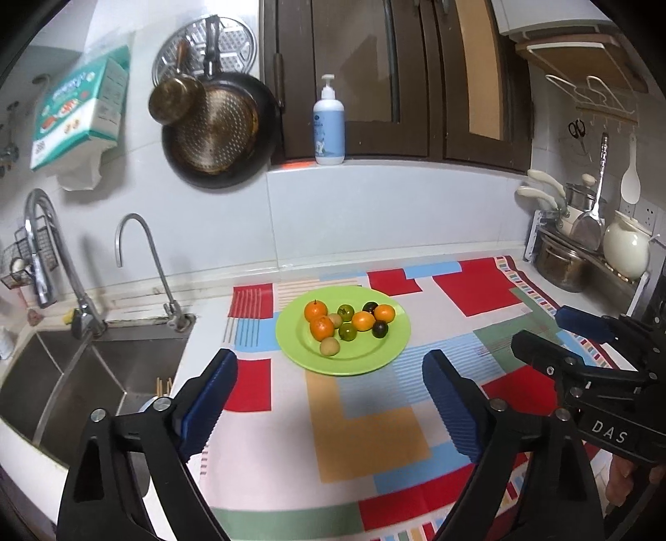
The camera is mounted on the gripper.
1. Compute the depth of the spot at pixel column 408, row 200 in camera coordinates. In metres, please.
Close to 0.503 m.
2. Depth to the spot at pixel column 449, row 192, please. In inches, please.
About 19.9 in.
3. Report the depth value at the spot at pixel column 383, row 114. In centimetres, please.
The depth is 47.5 cm.
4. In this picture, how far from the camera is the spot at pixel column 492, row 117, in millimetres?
479 mm.
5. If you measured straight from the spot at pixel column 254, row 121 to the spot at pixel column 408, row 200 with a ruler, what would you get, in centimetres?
It comes to 34.1 cm.
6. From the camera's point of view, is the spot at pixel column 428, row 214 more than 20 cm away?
yes
